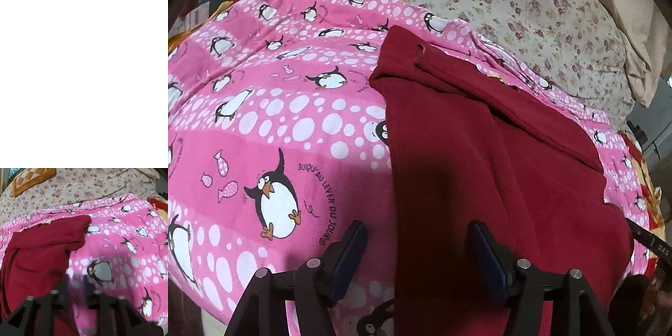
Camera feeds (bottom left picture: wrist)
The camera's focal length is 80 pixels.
1. Estimate depth: the cream floral bedsheet at (78, 188). Report lengths in inches.
It's 13.7 inches away.
2. What's the depth of the garment at (36, 260) in this frame in inches?
It's 6.8 inches away.
3. Which sits closer to the camera, the point at (61, 232) or the point at (127, 246), in this frame?
Going with the point at (127, 246).
4. Compute the norm of the vector from the cream floral bedsheet at (78, 188) to the pink blanket at (130, 251). Report lengths in inches.
I'd say 16.9 inches.
5. Does the pink blanket at (130, 251) lie beyond 3.2 inches of the camera?
yes
6. How far is the point at (93, 298) from me, looking through this camera in inches?
It's roughly 2.9 inches from the lens.
7. What's the camera depth reading for the point at (70, 282) in inches?
5.7 inches.
